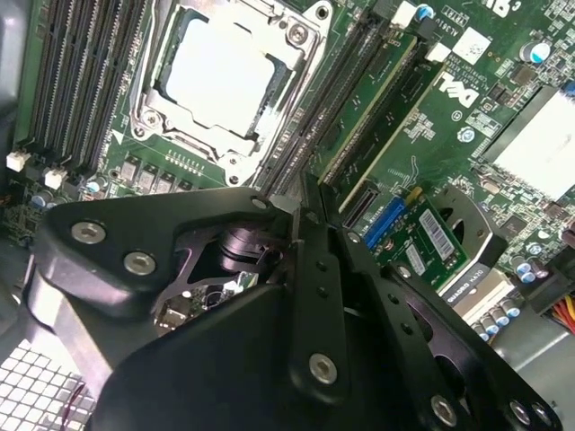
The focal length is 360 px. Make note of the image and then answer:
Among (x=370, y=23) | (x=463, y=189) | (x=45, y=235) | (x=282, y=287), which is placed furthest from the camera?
(x=463, y=189)

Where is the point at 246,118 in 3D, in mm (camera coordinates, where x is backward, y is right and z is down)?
(-177, -20, -47)

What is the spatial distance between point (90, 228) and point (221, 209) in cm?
3.8

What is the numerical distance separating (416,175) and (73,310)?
0.17m

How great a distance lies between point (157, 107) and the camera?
0.18 metres

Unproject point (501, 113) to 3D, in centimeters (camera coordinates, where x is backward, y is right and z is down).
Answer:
(-17.5, 10.7, -4.9)

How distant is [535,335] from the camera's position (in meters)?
0.22

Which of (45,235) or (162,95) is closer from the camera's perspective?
(45,235)

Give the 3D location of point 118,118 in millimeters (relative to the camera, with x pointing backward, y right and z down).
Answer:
(-187, -89, -50)

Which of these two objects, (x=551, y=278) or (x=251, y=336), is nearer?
(x=251, y=336)

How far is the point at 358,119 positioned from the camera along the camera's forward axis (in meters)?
0.17

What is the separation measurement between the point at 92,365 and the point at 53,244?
0.02 meters

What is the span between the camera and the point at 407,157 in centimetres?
18.9

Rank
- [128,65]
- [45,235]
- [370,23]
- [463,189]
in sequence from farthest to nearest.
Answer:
1. [463,189]
2. [128,65]
3. [370,23]
4. [45,235]

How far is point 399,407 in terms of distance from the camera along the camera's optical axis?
68 mm

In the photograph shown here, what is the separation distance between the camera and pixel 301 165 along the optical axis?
193 millimetres

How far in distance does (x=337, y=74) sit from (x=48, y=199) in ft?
0.59

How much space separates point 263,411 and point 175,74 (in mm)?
155

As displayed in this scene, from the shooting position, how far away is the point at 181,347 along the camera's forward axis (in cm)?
6.4

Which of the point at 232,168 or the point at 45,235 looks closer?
the point at 45,235

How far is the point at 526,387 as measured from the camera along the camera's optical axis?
0.09m

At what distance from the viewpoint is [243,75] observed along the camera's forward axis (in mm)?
166

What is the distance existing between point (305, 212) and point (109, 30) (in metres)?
0.13
